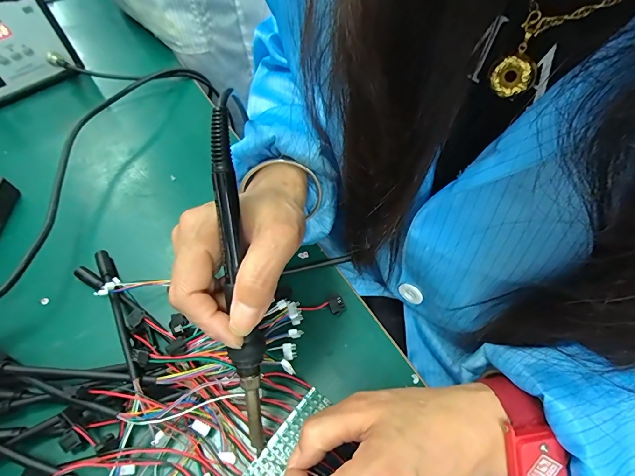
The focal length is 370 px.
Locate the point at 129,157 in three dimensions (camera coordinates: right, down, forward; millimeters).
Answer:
(-216, -93, 426)

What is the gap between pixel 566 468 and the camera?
19.6 centimetres

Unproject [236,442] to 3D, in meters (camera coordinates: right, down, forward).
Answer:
(-0.054, 0.136, 0.248)

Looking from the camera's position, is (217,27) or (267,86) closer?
(267,86)

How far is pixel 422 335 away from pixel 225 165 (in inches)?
8.74

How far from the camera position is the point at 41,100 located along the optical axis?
20.36 inches

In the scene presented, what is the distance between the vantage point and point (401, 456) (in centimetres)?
18.4

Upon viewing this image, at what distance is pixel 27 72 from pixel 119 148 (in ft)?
0.681

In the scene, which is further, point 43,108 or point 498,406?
point 43,108

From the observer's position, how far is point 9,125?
50.6cm

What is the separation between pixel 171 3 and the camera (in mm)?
481

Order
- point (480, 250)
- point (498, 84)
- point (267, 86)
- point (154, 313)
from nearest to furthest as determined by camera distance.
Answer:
point (498, 84) → point (480, 250) → point (154, 313) → point (267, 86)

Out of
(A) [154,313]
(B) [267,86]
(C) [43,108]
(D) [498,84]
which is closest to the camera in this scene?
(D) [498,84]

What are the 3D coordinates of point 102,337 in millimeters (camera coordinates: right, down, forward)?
(-167, 77, 289)

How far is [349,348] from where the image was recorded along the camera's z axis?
0.926 feet

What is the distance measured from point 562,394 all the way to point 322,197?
0.637ft

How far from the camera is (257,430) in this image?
0.234 meters

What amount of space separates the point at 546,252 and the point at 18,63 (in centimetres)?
63.2

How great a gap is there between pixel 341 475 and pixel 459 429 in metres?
0.069

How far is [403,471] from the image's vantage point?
0.180 metres

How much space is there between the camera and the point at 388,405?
0.213 metres

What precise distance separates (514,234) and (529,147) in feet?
0.167

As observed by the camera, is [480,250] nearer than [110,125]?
Yes
